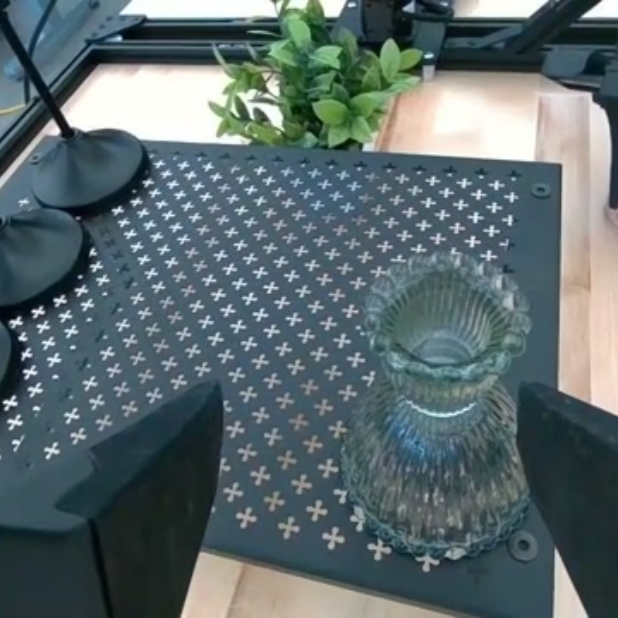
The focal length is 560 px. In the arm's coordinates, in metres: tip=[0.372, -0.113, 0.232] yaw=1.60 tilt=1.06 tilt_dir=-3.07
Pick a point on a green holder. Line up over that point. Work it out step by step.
Green holder: at (436, 404)
Where the gripper would land: (379, 565)
Error right in the image ≈ 0.017 m
Error up in the image ≈ 0.019 m
Image right, in the arm's axes = (cos(yaw), sin(yaw)) = (cos(1.60), sin(1.60)) = (-0.029, 1.000)
Image up, in the arm's axes = (-sin(yaw), cos(yaw)) = (-1.000, -0.029)
Move = error right × image right + error up × image up = 0.017 × (-0.029, 1.000) + 0.019 × (-1.000, -0.029) = (-0.019, 0.016) m
Target = tip + move = (0.372, -0.113) + (-0.019, 0.016) = (0.353, -0.097) m
Distance to move = √((-0.019)² + 0.016²) = 0.025 m
Lined up already (within 0.02 m)? 0.025 ≥ 0.02, so no
